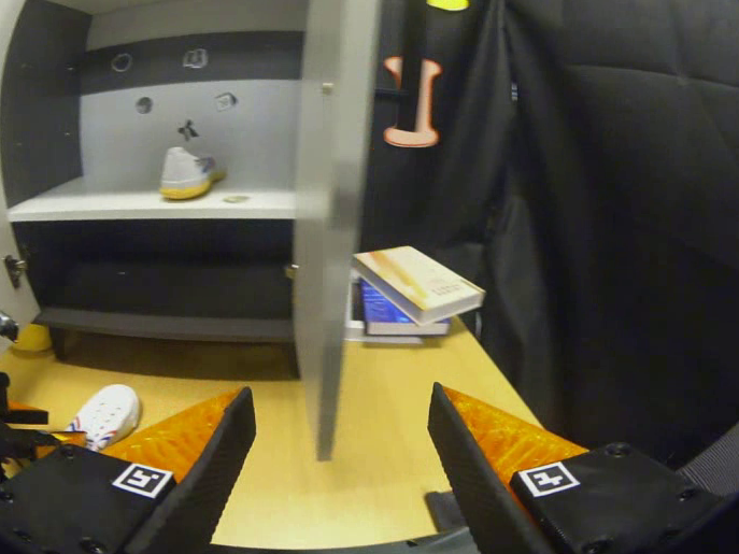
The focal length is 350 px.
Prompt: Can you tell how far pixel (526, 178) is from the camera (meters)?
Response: 0.862 meters

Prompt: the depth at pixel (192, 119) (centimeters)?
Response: 52.4 centimeters

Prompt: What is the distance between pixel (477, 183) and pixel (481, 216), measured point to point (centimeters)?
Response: 11.8 centimeters

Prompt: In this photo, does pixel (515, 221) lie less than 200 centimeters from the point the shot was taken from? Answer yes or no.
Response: Yes

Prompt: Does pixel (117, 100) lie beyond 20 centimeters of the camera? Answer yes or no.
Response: Yes

